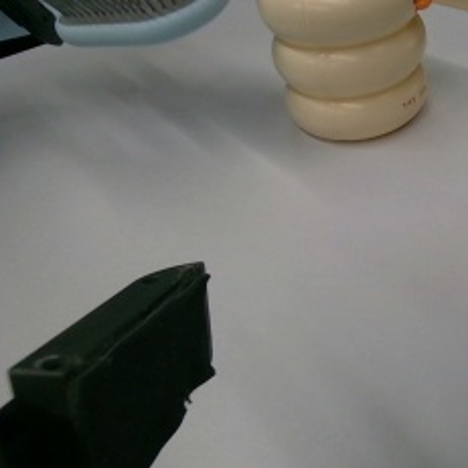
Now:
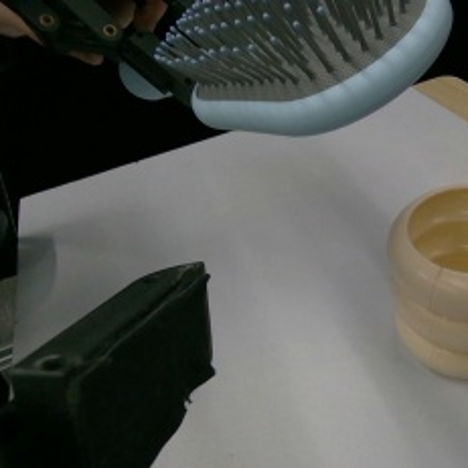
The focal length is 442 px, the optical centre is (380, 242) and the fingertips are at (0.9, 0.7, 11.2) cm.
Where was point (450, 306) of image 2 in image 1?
[328, 31]
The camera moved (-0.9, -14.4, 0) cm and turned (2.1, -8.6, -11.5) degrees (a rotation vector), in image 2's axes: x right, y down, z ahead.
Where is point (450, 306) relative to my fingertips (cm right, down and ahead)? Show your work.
Same point in image 1: (328, 31)
Lens distortion: small
Corrected for the turn = (328, 31) rotated by (-2.1, 8.6, 11.5) degrees = (435, 51)
Shift in y = 51 - 306 = -255 px
Pixels from centre = 51 - 242 = -191 px
Depth = (focal length * move down - pixels from centre * move ahead) / shift = (442 * (-14.4) - (-191) * 0) / (-255) = (-6364.8 - 0) / (-255) = -6364.8 / (-255) = 25.0 cm
Right of the camera = (x - centre x) * depth / focal length = (450 - 380) * 25.0 / 442 = 4.0 cm
Down from the camera = (y - centre y) * depth / focal length = (306 - 242) * 25.0 / 442 = 3.6 cm
Offset = (right, down, depth) - fingertips = (4.0, 3.6, 25.0) - (0.9, 0.7, 11.2) = (3.1, 2.9, 13.8) cm
Would closing now pinch that exact spot? no
